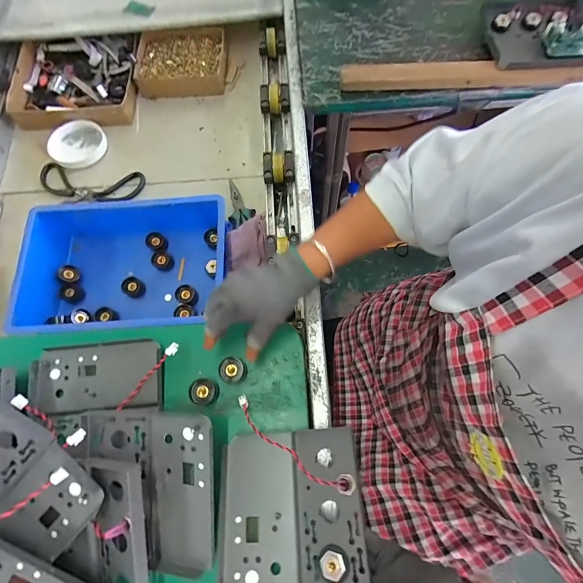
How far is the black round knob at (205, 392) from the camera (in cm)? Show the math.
Edges: (188, 392), (219, 392)
Real size: about 3.7 cm
Size in the image = 219 - 188 = 31 px
Focal length: about 340 px
Distance from the camera = focal length * real size / size in the image = 340 * 3.7 / 31 = 40.6 cm
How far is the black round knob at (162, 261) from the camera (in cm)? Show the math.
Edges: (151, 261), (174, 261)
Real size: about 3.8 cm
Size in the image = 174 - 151 = 23 px
Distance from the camera = focal length * real size / size in the image = 340 * 3.8 / 23 = 56.2 cm
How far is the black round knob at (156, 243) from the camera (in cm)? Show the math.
Edges: (145, 242), (168, 242)
Real size: about 3.8 cm
Size in the image = 168 - 145 = 23 px
Distance from the camera = focal length * real size / size in the image = 340 * 3.8 / 23 = 56.2 cm
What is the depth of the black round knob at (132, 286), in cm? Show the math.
Edges: (123, 280), (143, 295)
Real size: about 4.0 cm
Size in the image = sqrt((143 - 123)^2 + (295 - 280)^2) = 25 px
Distance from the camera = focal length * real size / size in the image = 340 * 4.0 / 25 = 54.4 cm
